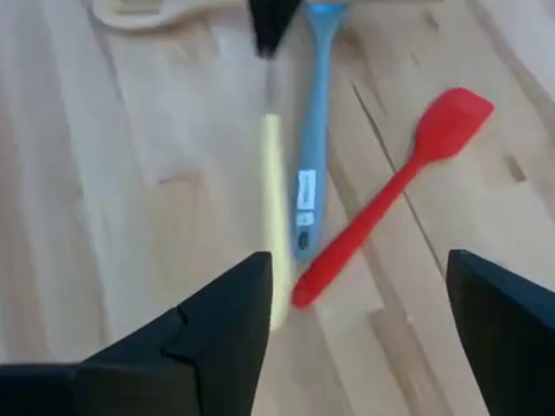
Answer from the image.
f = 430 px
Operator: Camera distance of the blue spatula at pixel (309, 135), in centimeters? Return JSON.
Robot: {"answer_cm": 31.5}
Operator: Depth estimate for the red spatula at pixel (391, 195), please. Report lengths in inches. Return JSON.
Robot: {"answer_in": 11.9}
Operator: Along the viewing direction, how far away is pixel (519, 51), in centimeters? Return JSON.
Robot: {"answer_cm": 32.4}
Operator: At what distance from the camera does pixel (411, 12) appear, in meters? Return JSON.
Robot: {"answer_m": 0.350}
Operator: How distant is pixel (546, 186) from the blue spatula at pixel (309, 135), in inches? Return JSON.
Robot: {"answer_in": 6.8}
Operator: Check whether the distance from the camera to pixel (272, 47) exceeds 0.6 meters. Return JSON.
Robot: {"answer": false}
